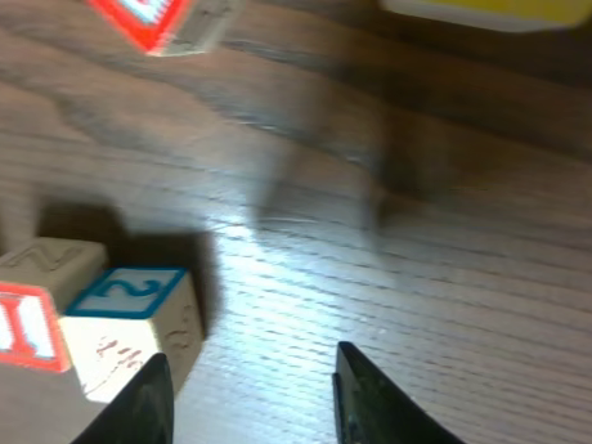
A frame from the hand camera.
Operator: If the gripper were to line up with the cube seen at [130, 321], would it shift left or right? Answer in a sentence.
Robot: For alignment with the cube seen at [130, 321], the direction of travel is left.
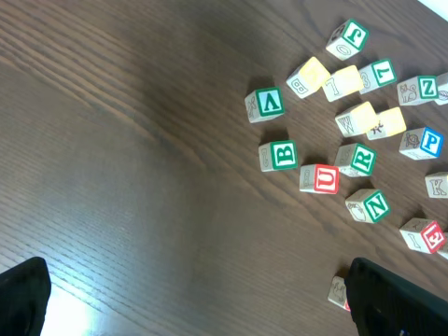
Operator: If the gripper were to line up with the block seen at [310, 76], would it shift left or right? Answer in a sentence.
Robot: For alignment with the block seen at [310, 76], the direction of travel is right.
